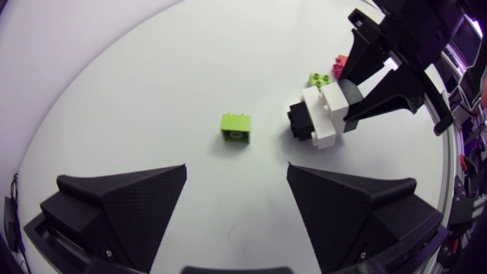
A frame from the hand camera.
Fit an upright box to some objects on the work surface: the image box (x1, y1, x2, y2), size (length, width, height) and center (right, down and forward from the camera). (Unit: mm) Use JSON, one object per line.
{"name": "green toy brick", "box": [221, 113, 250, 143], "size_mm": [31, 20, 32], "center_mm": [-8, -9, 196]}

